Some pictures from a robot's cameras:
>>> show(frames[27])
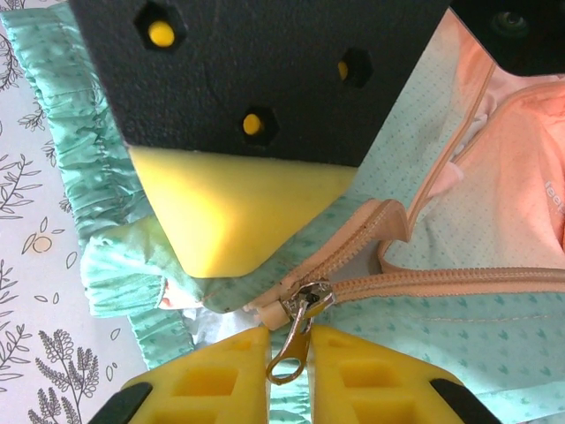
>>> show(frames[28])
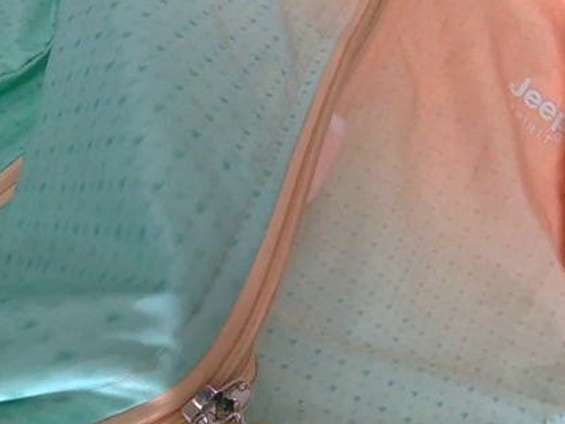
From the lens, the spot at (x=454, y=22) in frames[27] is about 0.32 metres away.
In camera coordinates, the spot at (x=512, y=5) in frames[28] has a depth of 0.28 metres.
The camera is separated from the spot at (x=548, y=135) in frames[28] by 0.27 metres.
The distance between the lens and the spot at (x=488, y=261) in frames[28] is 0.24 metres.
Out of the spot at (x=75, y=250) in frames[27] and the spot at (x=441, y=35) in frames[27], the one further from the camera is the spot at (x=441, y=35) in frames[27].
